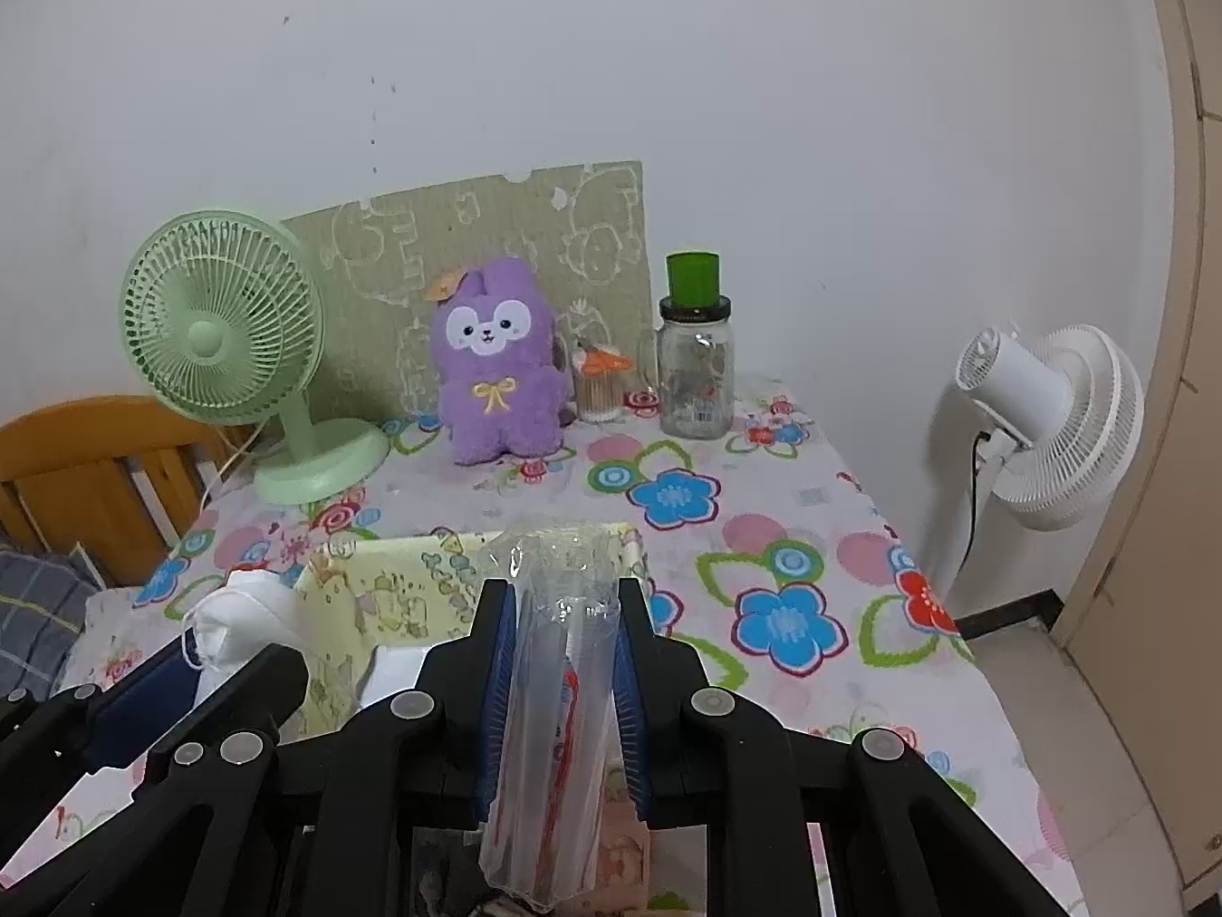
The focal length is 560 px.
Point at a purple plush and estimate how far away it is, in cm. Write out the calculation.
Position in the image: (505, 393)
Edge pixels: (436, 366), (552, 353)
Span in the image = √((552 - 436)² + (366 - 353)²) = 117 px
Physical span ≈ 12.6 cm
Distance from the camera = focal length · physical span / span in the image = 560 · 12.6 / 117 = 60.3 cm
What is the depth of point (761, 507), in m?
0.465
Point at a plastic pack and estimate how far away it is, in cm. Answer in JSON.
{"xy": [540, 843], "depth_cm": 10.5}
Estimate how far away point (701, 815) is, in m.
0.066
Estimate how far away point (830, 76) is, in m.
0.498
